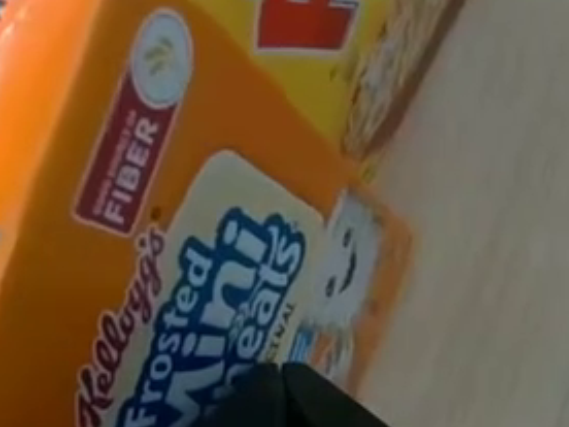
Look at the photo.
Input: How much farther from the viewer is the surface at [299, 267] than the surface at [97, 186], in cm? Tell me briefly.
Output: Roughly 4.4 cm farther from the camera.
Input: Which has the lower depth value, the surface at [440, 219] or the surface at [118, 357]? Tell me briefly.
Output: Should be the surface at [118, 357].
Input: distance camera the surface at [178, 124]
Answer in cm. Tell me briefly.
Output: Roughly 7.3 cm.
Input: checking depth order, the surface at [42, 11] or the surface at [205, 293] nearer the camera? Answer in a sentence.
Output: The closer one is the surface at [42, 11].
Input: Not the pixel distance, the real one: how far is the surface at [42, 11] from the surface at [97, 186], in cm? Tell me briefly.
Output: Just about 1.6 cm.
